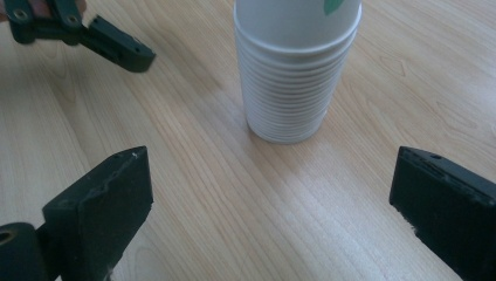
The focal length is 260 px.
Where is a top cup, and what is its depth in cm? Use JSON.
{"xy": [288, 26], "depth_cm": 11.9}
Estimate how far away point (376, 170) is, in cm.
20.8
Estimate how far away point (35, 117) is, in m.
0.26
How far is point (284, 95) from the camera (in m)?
0.16
